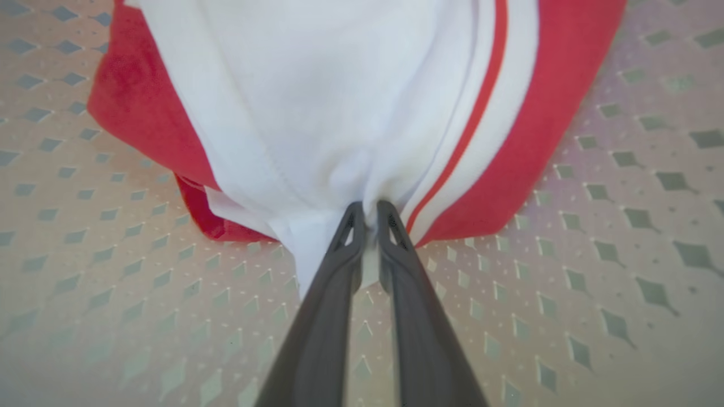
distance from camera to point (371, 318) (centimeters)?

About 12.2cm.

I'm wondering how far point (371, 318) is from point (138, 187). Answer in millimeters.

Somewhere around 126mm.

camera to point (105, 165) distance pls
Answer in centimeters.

It's roughly 11.9cm from the lens.

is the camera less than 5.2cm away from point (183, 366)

no

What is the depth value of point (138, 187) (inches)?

About 5.1in from the camera.

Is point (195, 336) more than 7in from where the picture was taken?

no

